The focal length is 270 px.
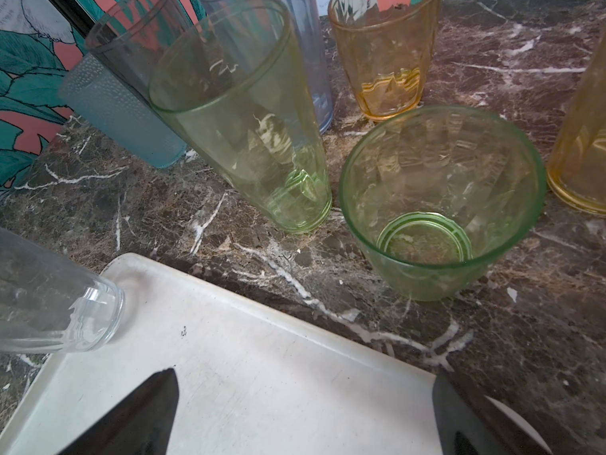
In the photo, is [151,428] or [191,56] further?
[191,56]

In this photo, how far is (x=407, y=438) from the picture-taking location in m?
0.153

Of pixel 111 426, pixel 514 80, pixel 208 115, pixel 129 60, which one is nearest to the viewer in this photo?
pixel 111 426

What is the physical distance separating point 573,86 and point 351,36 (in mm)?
185

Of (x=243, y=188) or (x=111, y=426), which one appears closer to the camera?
(x=111, y=426)

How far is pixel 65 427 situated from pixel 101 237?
188 millimetres

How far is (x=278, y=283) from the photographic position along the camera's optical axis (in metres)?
0.227

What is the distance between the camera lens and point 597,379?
14.1 cm

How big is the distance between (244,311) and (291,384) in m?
0.065

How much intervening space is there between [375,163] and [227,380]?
0.180 metres

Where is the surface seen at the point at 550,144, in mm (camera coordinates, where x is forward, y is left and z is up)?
(204, -187, 58)

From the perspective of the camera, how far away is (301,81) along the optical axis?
146 millimetres

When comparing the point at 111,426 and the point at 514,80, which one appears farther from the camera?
the point at 514,80

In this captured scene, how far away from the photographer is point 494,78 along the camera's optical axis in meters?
0.246

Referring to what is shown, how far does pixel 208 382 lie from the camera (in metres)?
0.206

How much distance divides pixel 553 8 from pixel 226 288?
39.3 cm

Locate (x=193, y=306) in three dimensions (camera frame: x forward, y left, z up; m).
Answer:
(0.240, 0.098, -0.067)

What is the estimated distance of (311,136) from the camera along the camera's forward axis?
0.560 feet

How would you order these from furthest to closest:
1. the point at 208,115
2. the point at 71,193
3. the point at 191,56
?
the point at 71,193 → the point at 191,56 → the point at 208,115

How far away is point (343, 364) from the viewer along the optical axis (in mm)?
181

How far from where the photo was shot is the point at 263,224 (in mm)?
260

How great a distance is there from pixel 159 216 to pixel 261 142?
8.97 inches

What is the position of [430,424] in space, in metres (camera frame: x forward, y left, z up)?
(0.152, -0.073, -0.105)
